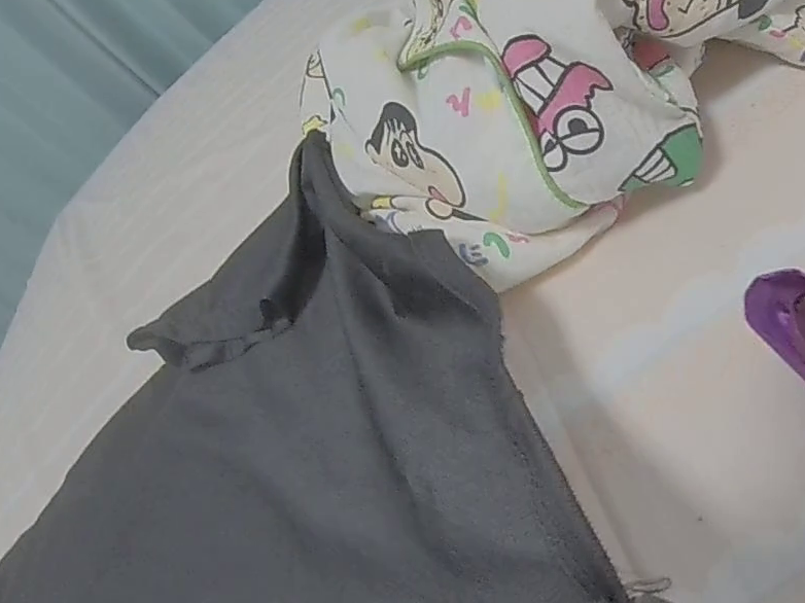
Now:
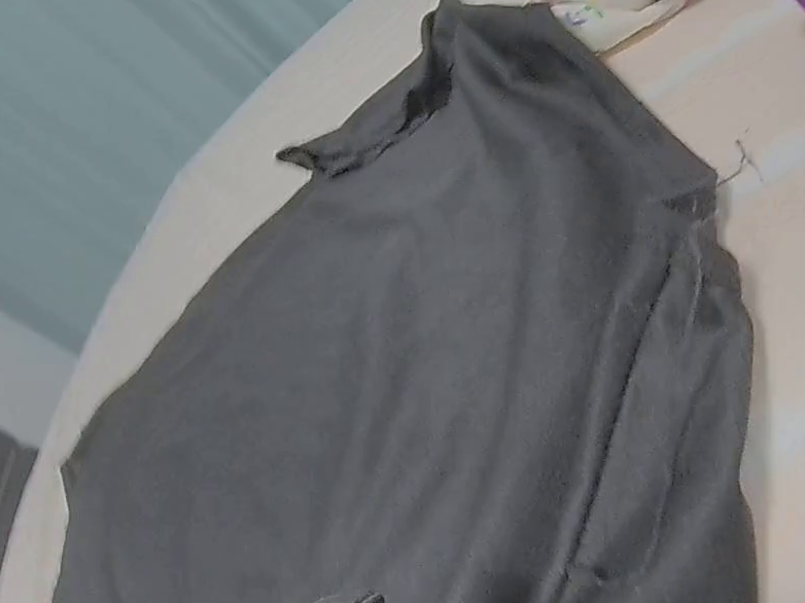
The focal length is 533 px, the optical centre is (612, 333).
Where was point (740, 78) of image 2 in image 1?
[692, 409]
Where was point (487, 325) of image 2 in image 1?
out of view
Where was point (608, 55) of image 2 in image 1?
[519, 294]
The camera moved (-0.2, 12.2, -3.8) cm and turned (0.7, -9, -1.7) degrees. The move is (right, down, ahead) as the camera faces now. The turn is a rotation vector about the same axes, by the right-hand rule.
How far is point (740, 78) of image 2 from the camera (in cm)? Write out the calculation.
Match in image 1: (692, 409)
Lens distortion: too large to triangulate
Depth by eye ≈ 18.8 cm
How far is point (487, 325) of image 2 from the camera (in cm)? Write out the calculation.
Match in image 1: out of view, so can't triangulate
Depth by eye ≈ 17.3 cm
